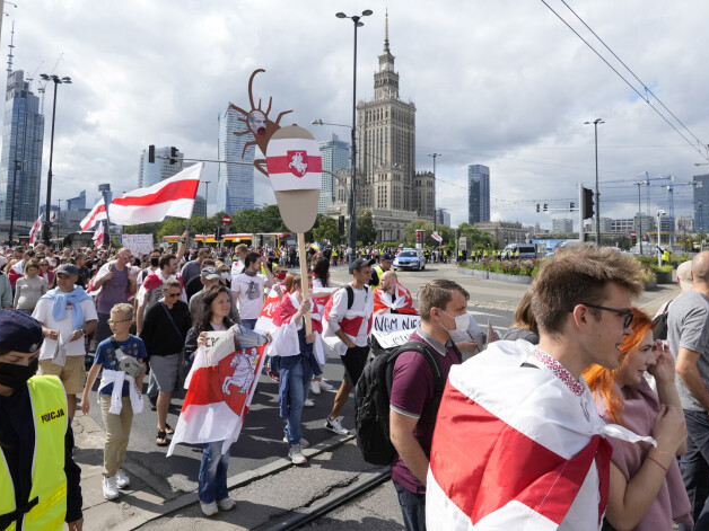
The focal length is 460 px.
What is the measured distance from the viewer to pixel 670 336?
10.7 feet

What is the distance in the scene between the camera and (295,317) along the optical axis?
5146mm

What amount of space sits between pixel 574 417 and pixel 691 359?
238cm

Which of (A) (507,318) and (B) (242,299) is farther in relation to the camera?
(A) (507,318)

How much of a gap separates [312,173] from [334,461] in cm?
297

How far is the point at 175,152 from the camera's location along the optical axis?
878 inches

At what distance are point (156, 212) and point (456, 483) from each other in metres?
9.43

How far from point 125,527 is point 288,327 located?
233 cm

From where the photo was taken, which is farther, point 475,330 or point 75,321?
point 75,321

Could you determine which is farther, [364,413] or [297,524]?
[297,524]

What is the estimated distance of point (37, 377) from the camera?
214 centimetres

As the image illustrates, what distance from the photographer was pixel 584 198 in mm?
10870

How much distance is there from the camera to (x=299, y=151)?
4728mm

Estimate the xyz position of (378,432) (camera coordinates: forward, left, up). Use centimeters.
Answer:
(254, -13, -92)

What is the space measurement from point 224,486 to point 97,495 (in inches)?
47.2

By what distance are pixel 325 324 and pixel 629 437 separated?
453 centimetres

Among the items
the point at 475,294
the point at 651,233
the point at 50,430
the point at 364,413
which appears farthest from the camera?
the point at 651,233

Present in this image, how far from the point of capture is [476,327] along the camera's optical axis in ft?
13.5

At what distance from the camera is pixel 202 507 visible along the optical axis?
3.71 metres

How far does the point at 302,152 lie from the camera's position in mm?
4732

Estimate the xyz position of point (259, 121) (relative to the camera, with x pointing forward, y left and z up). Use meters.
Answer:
(5.60, 1.16, 1.75)

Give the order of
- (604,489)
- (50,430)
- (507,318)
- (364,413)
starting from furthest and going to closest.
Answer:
(507,318), (364,413), (50,430), (604,489)

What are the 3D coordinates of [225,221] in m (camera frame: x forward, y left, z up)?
(29.99, 8.40, 2.86)
